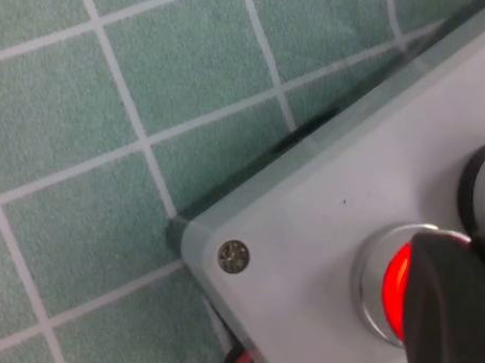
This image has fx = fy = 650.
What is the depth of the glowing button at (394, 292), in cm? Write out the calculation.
Physical size ≈ 1.6 cm
Edge pixels: (391, 328), (398, 250)
Apparent size = √((398 - 391)² + (328 - 250)²) = 78 px
Distance from the camera = focal length · physical size / apparent size = 650 · 1.6 / 78 = 13.3 cm
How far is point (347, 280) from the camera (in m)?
0.142
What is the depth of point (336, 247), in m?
0.142
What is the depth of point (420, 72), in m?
0.156
